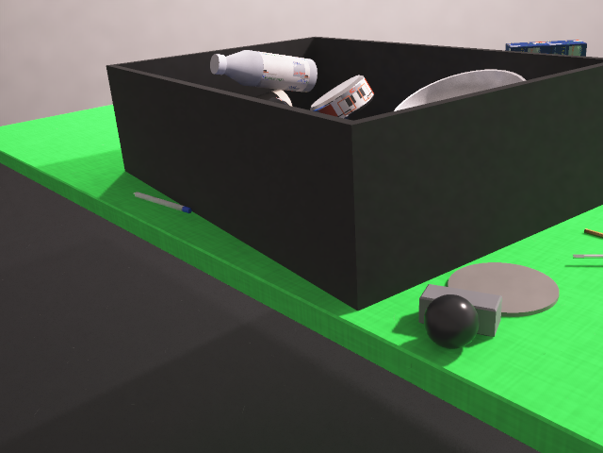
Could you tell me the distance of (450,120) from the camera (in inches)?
21.99

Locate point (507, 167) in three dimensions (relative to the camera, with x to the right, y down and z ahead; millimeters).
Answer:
(207, -59, 625)

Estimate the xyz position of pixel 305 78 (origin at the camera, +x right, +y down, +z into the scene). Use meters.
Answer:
(0.007, -0.242, 1.018)

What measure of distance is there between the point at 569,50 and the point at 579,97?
0.601 feet

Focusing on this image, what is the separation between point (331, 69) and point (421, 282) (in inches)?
24.95

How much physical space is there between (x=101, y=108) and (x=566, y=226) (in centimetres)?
120.8

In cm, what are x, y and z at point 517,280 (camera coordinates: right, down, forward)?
(20.3, 5.1, 58.4)

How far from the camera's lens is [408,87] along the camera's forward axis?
38.57 inches

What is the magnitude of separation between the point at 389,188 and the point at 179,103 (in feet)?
1.119

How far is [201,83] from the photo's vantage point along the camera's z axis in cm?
104.5

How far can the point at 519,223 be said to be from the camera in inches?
26.18

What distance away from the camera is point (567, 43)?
2.663 feet

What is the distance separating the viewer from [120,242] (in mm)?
2708

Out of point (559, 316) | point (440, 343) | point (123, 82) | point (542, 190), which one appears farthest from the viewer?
point (123, 82)

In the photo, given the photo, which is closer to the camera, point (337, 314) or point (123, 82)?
point (337, 314)

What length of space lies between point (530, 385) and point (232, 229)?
396 millimetres

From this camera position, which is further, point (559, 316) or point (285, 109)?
point (285, 109)

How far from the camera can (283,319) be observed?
6.620ft

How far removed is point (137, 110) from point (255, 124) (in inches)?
13.48

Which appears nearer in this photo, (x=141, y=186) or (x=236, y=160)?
(x=236, y=160)

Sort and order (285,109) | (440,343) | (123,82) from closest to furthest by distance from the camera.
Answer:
(440,343) < (285,109) < (123,82)

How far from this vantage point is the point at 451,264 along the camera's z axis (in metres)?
0.618

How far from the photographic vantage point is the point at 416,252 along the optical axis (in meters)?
0.583
